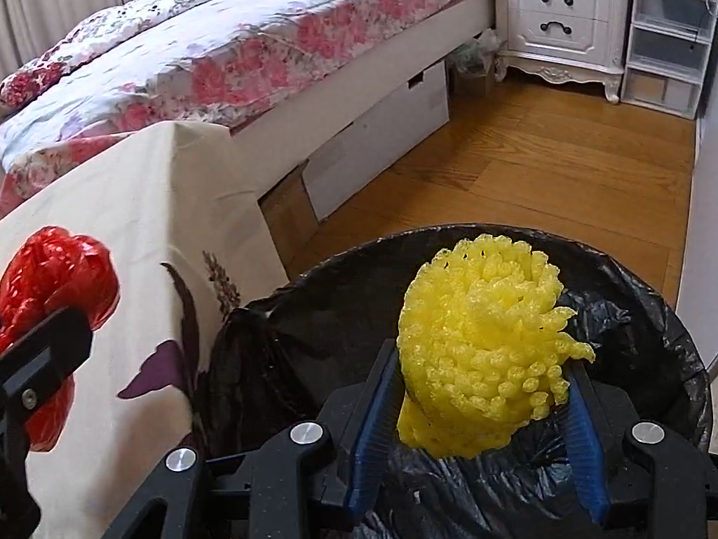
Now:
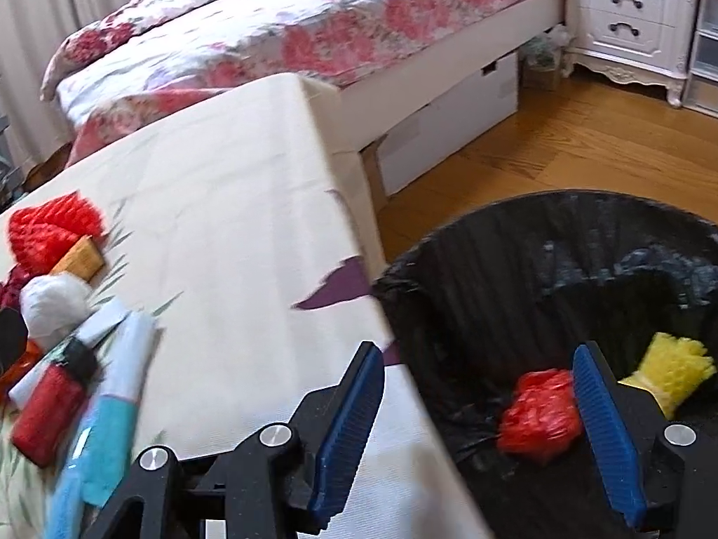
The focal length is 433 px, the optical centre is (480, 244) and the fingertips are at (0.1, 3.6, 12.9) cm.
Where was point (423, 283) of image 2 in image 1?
[282, 337]
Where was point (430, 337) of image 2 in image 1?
[285, 396]
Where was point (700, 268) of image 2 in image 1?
[592, 304]
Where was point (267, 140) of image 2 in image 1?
[129, 204]
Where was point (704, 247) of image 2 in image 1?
[594, 280]
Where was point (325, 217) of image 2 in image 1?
[154, 295]
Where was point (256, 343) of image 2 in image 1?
[91, 432]
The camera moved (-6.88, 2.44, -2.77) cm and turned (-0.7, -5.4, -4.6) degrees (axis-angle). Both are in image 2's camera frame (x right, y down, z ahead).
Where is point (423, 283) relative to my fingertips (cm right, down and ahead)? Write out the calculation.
In image 1: (282, 337)
Lens distortion: too large to triangulate
Depth by eye ~ 30.0 cm
Right of the camera = (x - centre x) * depth / focal length = (423 - 480) * 30.0 / 433 = -3.9 cm
Down from the camera = (y - centre y) * depth / focal length = (283 - 244) * 30.0 / 433 = 2.7 cm
From the fingertips = (right, down, depth) - fingertips = (-3.9, 2.7, 30.0) - (0.1, 3.6, 12.9) = (-4.0, -0.9, 17.1) cm
Between the fingers? no
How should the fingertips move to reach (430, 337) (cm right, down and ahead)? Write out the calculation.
In image 1: (285, 396)
Lens distortion: too large to triangulate
Depth by eye ~ 29.7 cm
Right of the camera ~ -3.5 cm
Down from the camera ~ 6.6 cm
From the fingertips = (right, down, depth) - fingertips = (-3.5, 6.6, 29.7) - (0.1, 3.6, 12.9) = (-3.6, 3.0, 16.8) cm
Between the fingers? no
